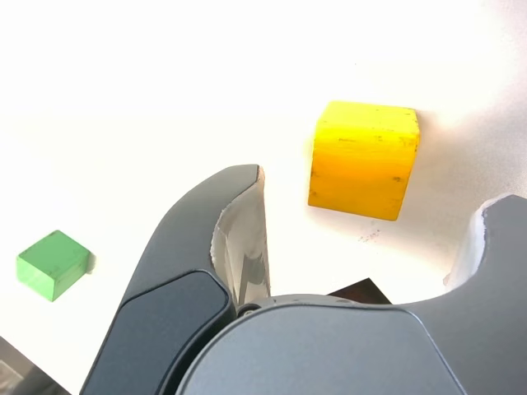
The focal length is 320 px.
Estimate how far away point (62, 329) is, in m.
0.414
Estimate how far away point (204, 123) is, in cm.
19.6
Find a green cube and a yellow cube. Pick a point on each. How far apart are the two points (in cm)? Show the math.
Green cube: pixel (50, 267), depth ~ 27.9 cm
Yellow cube: pixel (365, 147), depth ~ 12.9 cm
Gap across the image ~ 24.0 cm
Depth gap = 27.9 - 12.9 = 15.0 cm
Straight-line distance = sqrt(gap across the image**2 + depth gap**2) = sqrt(24.0**2 + 15.0**2) = 28.3 cm
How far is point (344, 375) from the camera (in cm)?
4.9
